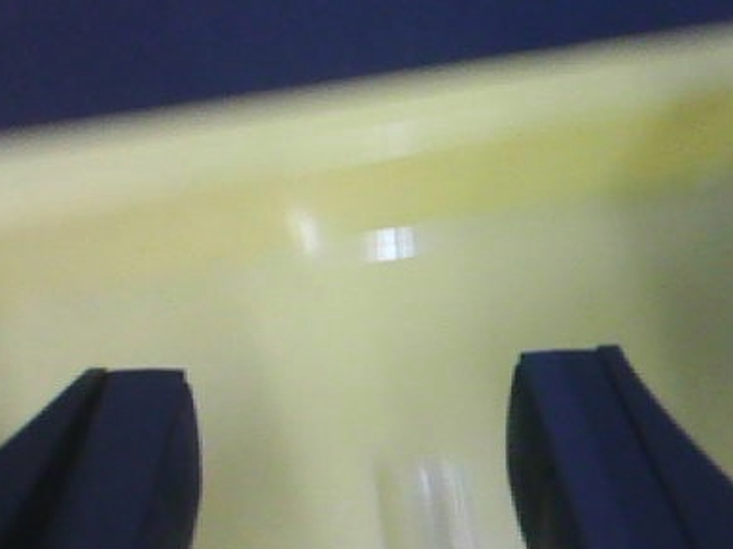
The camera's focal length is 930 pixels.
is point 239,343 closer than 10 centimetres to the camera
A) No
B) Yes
A
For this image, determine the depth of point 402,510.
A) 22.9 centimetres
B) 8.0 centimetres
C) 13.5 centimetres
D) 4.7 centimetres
A
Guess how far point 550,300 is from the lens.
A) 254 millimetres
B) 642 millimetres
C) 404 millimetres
A
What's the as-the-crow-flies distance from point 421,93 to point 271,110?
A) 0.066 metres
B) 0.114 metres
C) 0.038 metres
C
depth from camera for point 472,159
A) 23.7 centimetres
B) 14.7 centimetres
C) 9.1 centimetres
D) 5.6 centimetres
A
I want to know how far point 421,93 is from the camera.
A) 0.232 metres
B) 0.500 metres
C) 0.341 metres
A
